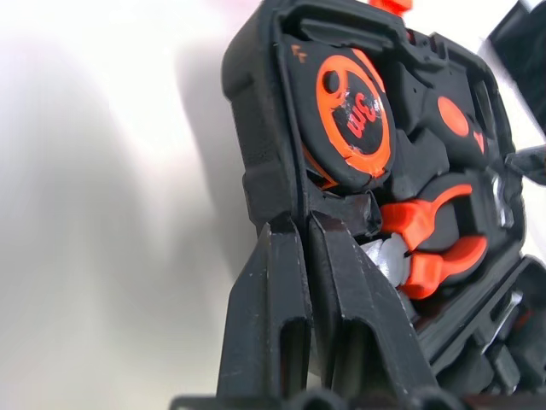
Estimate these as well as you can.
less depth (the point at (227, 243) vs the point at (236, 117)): The point at (236, 117)
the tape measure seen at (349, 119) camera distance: 0.116 m
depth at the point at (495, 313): 0.173 m
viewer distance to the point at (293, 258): 0.071 m
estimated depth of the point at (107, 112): 0.122 m
